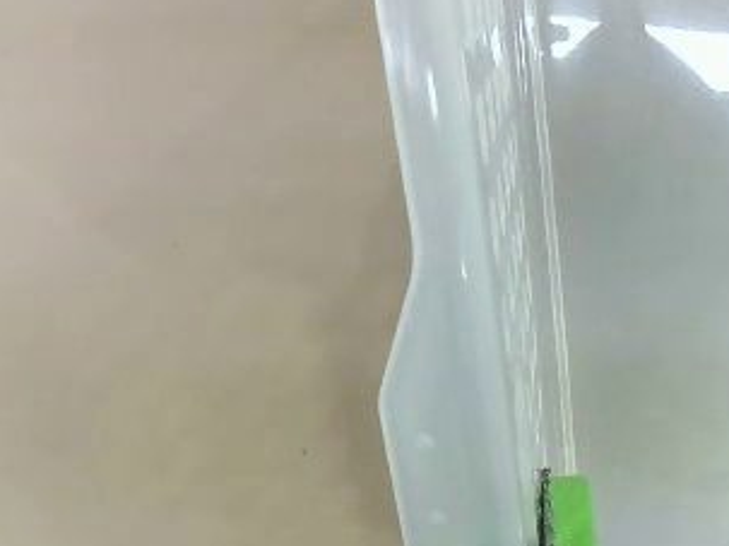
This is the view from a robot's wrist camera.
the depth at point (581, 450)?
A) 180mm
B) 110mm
A) 180mm
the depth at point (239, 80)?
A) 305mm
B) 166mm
B) 166mm
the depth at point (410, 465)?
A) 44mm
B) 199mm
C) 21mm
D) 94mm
D) 94mm
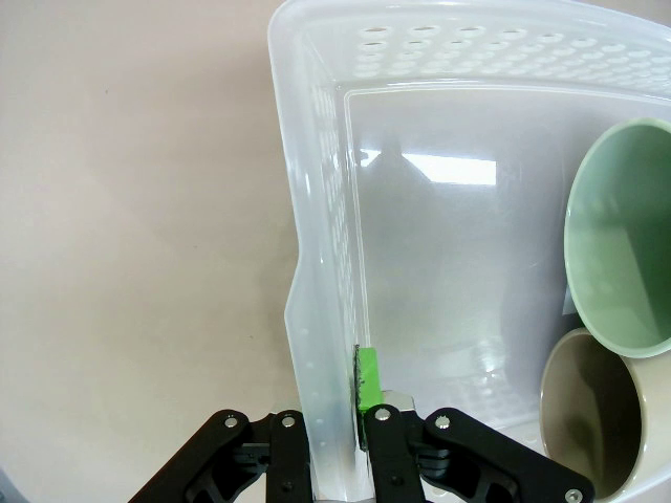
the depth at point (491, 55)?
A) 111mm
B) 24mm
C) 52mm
A) 111mm
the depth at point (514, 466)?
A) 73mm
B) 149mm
A) 73mm
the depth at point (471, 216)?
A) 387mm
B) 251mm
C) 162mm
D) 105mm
C) 162mm
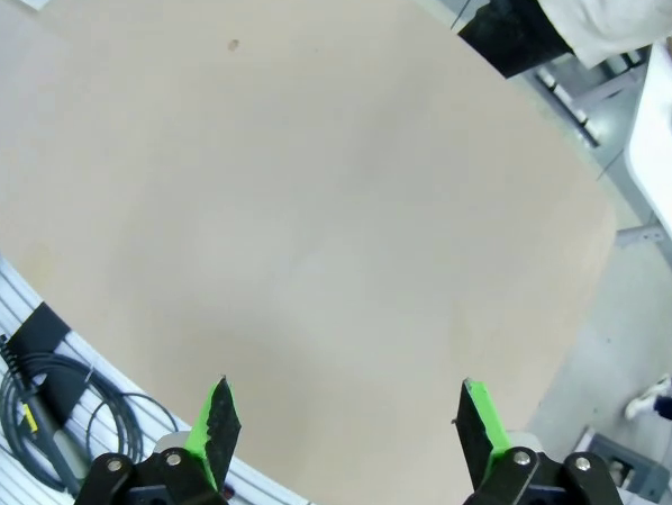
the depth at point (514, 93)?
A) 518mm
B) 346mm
A) 518mm
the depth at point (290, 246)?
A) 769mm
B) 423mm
B) 423mm
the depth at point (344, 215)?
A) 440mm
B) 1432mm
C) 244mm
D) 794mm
A) 440mm
